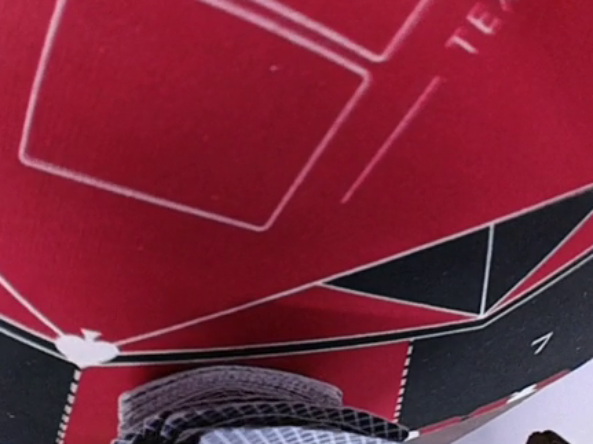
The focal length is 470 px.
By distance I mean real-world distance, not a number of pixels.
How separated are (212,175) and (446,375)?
0.393ft

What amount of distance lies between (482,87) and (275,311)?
0.065 meters

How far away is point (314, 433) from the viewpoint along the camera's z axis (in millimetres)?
91

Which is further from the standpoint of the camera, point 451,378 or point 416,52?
point 451,378

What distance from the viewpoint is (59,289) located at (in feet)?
0.285

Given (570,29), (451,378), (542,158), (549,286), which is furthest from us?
(451,378)

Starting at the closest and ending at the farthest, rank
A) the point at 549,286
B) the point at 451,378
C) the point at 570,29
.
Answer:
the point at 570,29 < the point at 549,286 < the point at 451,378

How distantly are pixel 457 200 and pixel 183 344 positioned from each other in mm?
71

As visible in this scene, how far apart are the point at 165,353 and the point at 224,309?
0.023m

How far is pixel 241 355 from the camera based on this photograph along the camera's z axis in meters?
0.115

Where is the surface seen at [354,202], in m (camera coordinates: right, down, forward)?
(0.011, -0.004, 0.086)

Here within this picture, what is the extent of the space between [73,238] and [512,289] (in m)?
0.111

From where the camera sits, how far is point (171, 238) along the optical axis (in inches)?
3.28

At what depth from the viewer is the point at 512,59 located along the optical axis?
69 millimetres

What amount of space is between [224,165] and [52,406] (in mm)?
100

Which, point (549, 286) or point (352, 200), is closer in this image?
point (352, 200)

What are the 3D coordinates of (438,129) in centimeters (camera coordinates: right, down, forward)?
(2.4, -1.6, 7.7)

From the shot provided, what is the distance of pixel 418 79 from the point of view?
0.227ft

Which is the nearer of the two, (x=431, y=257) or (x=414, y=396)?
(x=431, y=257)

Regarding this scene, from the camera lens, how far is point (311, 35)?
61 mm

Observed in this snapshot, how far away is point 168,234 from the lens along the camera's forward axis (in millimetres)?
83

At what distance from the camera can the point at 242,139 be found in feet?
0.236

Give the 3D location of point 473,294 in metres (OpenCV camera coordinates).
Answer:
(0.047, 0.020, 0.118)
